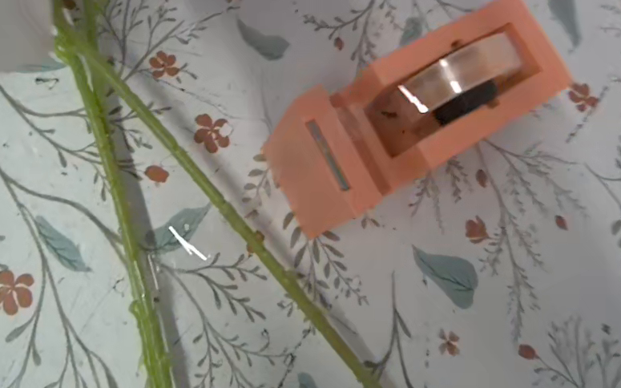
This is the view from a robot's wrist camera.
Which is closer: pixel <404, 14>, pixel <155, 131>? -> Closer: pixel <155, 131>
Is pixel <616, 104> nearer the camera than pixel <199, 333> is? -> nope
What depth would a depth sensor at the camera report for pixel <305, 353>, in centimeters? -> Depth: 23 cm.
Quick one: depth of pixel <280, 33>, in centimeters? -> 25 cm, roughly.
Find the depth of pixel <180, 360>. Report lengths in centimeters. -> 22 cm from the camera.
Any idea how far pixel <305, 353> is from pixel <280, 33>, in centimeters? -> 14 cm
